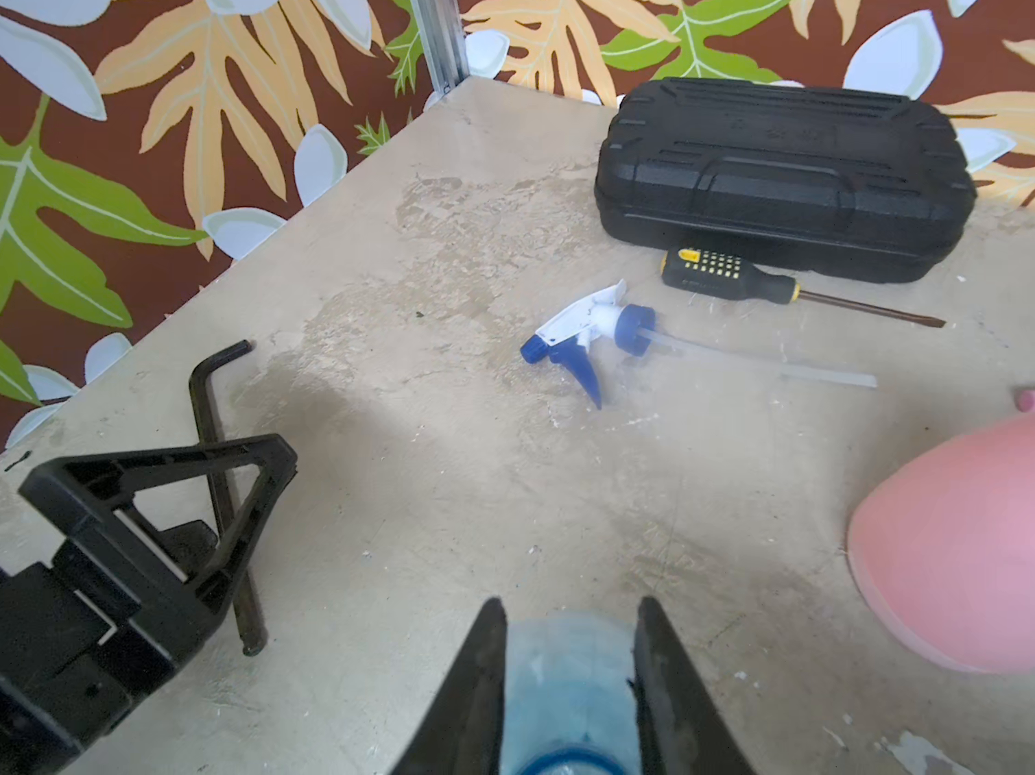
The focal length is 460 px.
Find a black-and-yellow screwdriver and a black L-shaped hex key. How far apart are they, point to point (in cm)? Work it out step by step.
Black-and-yellow screwdriver: pixel (731, 273), depth ≈ 32.0 cm
Black L-shaped hex key: pixel (204, 408), depth ≈ 30.7 cm
Difference across the image ≈ 36.6 cm
Depth difference = 32.0 − 30.7 = 1.3 cm
Distance = √(difference across the image² + depth difference²) = √(36.6² + 1.3²) = 36.6 cm
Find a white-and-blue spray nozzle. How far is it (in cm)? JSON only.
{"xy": [588, 337], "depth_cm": 31.2}
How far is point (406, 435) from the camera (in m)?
0.294
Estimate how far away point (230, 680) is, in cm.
22.6
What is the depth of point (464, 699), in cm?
6.8
